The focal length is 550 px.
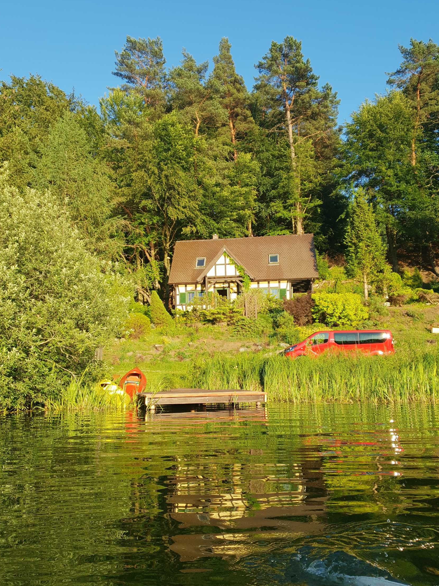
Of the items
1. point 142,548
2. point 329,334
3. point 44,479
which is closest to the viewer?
point 142,548

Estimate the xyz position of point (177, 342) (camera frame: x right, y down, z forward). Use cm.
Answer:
(-221, 261, 2961)

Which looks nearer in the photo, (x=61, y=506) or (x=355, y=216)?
(x=61, y=506)

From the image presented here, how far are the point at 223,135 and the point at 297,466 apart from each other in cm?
4700

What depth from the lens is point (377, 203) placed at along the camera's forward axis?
46049 millimetres

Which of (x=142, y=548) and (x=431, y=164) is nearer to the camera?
(x=142, y=548)

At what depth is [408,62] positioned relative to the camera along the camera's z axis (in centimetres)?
5219

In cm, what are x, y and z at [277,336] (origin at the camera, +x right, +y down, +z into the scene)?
(301, 221, 2866)

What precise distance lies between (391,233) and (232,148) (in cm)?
1597

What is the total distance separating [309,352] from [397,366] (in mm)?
6986

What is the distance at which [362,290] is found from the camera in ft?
119

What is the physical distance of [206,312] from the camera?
34452mm

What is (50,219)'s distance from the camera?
19532mm

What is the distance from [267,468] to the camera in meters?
6.41

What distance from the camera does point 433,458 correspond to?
22.5ft

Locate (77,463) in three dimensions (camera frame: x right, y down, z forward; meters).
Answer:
(-1.77, 2.13, 7.00)

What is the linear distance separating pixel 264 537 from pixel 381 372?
39.4ft

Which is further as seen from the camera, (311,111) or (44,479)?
(311,111)

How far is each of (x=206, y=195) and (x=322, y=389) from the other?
3252 centimetres

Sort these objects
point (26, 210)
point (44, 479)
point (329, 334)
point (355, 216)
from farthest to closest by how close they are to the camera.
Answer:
1. point (355, 216)
2. point (329, 334)
3. point (26, 210)
4. point (44, 479)

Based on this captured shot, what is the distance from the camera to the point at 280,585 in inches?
122

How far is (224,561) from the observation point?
3.43 m

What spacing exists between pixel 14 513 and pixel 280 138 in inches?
2014
